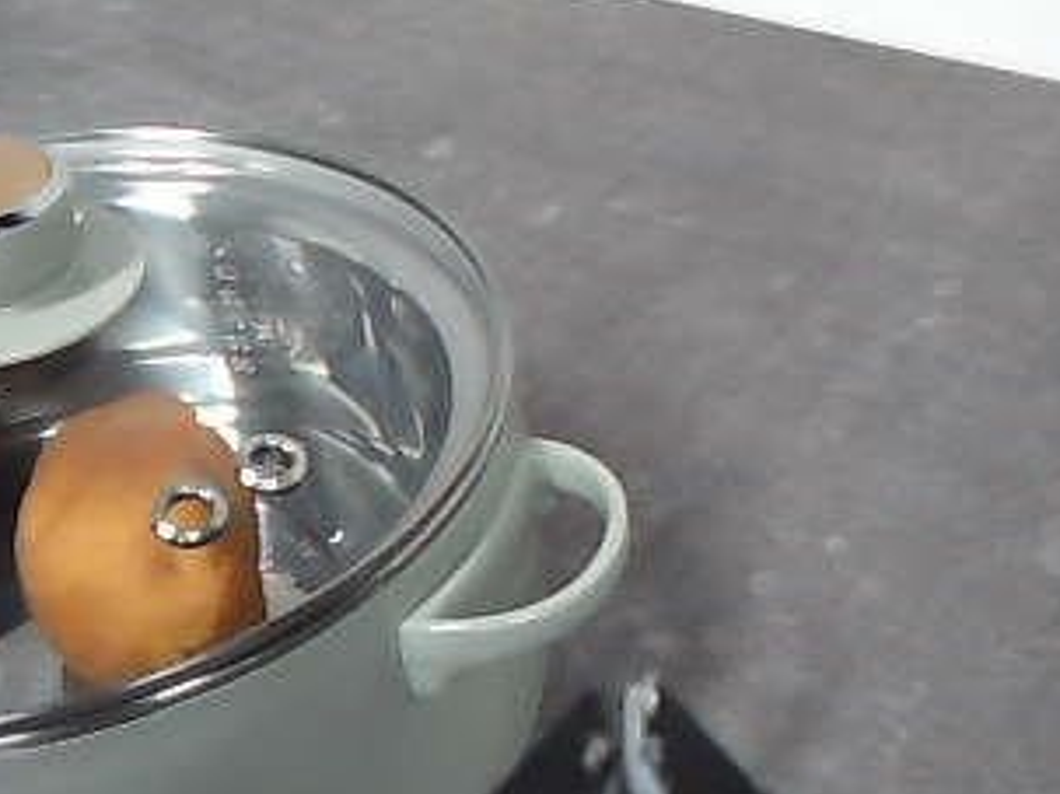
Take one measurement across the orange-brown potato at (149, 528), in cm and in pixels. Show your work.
True size ≈ 6.2 cm
Endpoints: (17, 573), (249, 496)
Size in pixels = √((249 − 17)² + (573 − 496)²) = 244 px
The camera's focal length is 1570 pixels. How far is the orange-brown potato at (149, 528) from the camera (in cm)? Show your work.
Depth = focal length × true size ÷ size in pixels = 1570 × 6.2 ÷ 244 = 39.9 cm
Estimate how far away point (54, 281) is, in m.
0.367
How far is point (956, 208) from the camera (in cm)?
70.9
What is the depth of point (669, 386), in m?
0.612
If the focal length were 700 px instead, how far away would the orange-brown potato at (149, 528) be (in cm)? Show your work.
Depth = focal length × true size ÷ size in pixels = 700 × 6.2 ÷ 244 = 17.8 cm
